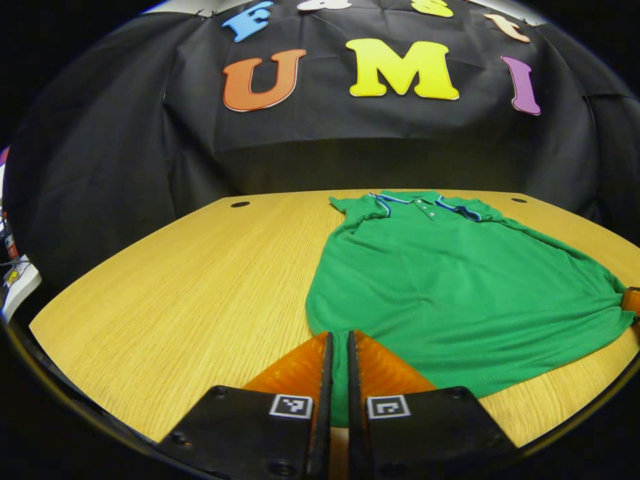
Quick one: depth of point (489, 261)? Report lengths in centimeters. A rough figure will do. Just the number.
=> 20
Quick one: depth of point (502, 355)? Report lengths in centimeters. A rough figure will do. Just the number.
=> 9
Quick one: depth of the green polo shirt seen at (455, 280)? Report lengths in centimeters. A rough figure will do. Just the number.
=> 18
